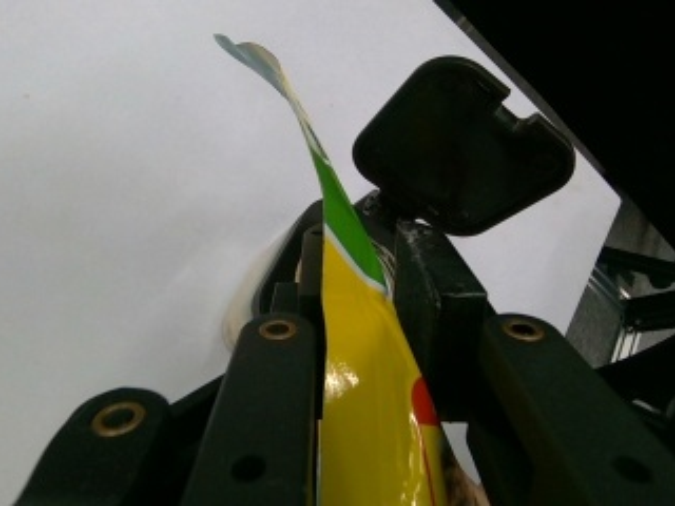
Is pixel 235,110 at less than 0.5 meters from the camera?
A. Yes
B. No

A. Yes

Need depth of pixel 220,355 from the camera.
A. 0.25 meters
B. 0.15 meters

A. 0.25 meters

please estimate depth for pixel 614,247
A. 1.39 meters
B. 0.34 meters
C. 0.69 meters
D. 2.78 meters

A. 1.39 meters

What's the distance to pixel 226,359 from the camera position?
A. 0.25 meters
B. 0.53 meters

A. 0.25 meters

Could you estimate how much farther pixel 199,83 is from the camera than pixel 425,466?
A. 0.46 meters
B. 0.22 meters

B. 0.22 meters

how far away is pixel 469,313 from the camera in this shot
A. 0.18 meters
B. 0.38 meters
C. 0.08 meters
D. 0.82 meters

C. 0.08 meters

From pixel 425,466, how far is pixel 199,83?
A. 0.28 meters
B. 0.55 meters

A. 0.28 meters

